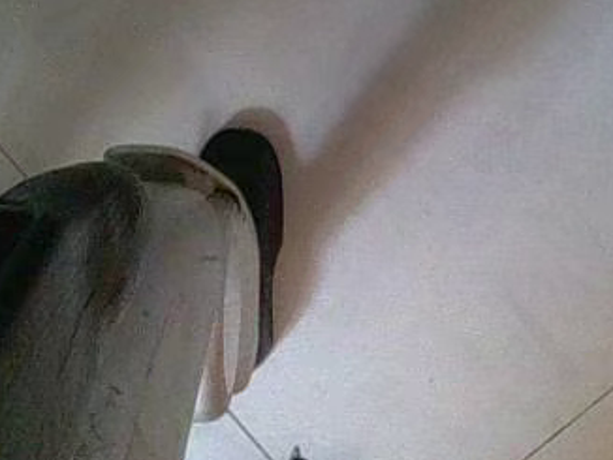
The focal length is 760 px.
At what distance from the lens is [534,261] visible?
621mm

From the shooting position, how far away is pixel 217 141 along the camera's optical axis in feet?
1.988

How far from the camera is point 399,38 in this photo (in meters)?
0.589

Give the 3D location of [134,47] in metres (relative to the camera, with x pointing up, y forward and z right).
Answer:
(0.147, 0.605, -0.139)

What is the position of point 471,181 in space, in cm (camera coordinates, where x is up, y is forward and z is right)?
(4.0, 61.1, 13.3)

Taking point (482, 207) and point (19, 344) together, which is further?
point (482, 207)

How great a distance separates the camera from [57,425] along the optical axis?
0.082 metres

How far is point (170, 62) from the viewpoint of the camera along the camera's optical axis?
23.84 inches

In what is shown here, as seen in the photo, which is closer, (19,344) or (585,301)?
(19,344)

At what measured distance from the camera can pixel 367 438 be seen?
2.156 feet

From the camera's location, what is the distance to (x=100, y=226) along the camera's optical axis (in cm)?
8.8

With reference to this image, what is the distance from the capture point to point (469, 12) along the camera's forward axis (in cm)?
58.2

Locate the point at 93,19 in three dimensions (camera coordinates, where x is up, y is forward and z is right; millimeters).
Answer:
(169, 602, -172)

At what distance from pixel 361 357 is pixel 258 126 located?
0.687 ft

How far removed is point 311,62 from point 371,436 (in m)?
0.314

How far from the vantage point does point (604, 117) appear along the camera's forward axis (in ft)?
1.947

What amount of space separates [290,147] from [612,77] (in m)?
0.265

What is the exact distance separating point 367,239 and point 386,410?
0.477ft

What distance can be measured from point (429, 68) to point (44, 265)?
21.64 inches

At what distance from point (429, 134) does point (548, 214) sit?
11.7 centimetres

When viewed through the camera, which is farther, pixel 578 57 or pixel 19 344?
pixel 578 57
